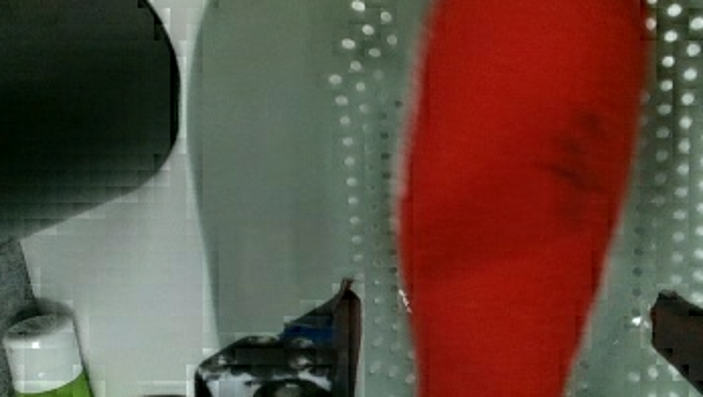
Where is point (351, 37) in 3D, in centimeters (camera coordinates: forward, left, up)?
(21.6, 0.0, 5.6)

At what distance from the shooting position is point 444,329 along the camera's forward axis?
20.7 cm

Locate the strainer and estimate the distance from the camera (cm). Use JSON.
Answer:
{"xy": [288, 142], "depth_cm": 22.8}

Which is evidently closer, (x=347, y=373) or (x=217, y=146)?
(x=347, y=373)

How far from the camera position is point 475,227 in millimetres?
197

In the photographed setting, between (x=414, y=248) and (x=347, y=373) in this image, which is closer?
(x=347, y=373)

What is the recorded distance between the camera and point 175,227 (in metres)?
0.25

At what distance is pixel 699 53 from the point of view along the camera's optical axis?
7.66 inches

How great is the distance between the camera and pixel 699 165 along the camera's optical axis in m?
0.20

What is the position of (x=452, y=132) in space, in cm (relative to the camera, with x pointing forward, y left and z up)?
(19.3, -3.1, 2.0)

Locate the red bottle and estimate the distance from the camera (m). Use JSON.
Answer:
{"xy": [521, 193], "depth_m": 0.191}

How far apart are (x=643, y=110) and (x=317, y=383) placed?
153 millimetres

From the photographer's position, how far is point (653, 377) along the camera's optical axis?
0.23 m

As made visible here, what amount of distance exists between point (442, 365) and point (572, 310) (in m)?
0.05

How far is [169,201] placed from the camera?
0.25 meters

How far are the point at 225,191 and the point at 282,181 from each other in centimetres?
2.3

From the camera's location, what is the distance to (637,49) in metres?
0.18

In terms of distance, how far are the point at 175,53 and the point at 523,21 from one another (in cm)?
12.3
